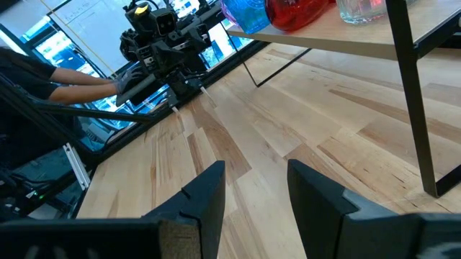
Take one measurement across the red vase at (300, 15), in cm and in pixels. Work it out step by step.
Real span ≈ 5.5 cm
Endpoints: (267, 15), (319, 15)
Span in pixels = 319 - 267 = 52 px
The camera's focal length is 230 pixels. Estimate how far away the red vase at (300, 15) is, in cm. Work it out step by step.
Depth = focal length × real span / span in pixels = 230 × 5.5 / 52 = 24.3 cm
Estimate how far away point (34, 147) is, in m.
0.72
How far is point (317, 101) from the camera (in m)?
0.39
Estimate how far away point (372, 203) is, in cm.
6.5
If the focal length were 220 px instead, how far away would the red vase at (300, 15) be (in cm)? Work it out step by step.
Depth = focal length × real span / span in pixels = 220 × 5.5 / 52 = 23.3 cm
